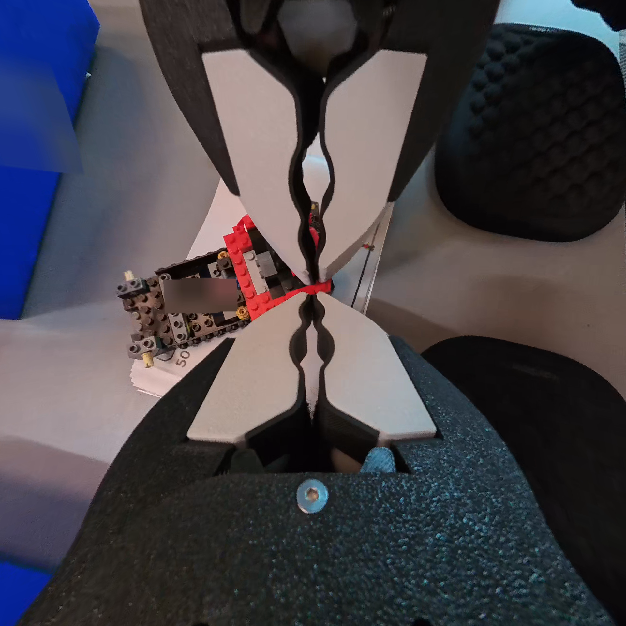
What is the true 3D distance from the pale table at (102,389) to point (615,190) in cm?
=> 35.6 cm
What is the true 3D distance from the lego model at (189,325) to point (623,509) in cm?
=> 25.4 cm
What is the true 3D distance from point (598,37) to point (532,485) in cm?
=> 36.8 cm
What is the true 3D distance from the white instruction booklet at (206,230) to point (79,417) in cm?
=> 14.5 cm
